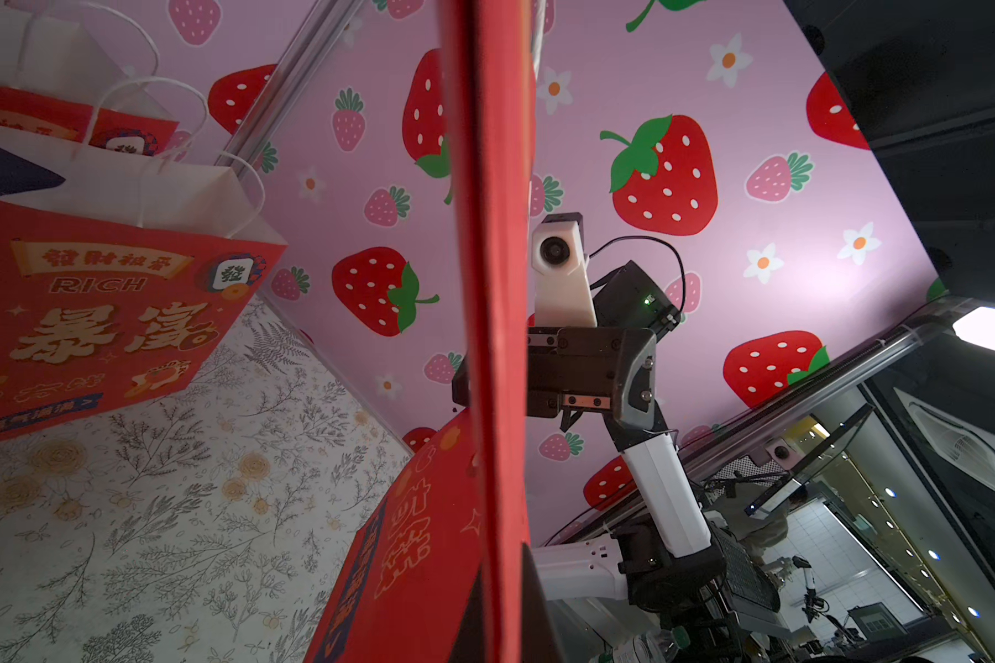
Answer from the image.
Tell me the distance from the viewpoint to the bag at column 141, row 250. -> 304 mm
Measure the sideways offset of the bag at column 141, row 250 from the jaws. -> 309 mm left
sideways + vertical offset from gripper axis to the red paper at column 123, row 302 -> 352 mm left, 30 mm down
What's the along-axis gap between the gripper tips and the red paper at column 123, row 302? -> 249 mm
